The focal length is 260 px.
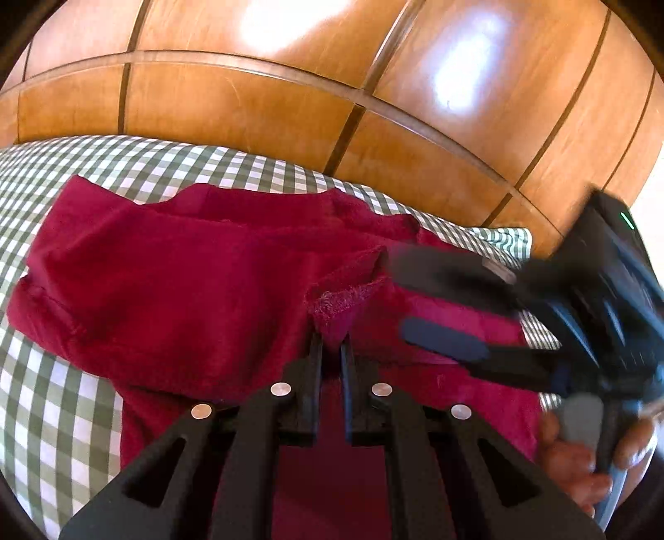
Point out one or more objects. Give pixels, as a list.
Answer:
- checked bed [54,399]

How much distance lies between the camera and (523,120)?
31.7 cm

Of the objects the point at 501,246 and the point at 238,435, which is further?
the point at 501,246

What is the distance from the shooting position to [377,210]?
0.343 metres

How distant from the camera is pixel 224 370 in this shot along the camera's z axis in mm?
118

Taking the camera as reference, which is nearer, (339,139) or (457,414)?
(457,414)

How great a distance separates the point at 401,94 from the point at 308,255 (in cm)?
31.6

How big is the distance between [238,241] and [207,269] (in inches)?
1.24

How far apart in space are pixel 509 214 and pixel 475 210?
0.117 m

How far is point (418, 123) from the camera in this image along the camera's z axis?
0.345 meters

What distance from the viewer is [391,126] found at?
1.145ft

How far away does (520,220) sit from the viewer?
19.95 inches

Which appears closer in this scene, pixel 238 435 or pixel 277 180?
pixel 238 435

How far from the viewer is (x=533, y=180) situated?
419 millimetres

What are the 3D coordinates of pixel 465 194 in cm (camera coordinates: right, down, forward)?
(27.3, -16.7, 45.0)

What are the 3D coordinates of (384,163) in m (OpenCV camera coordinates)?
(0.090, -0.192, 0.397)

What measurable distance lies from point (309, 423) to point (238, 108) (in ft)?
1.315

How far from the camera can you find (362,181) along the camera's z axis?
1.378ft
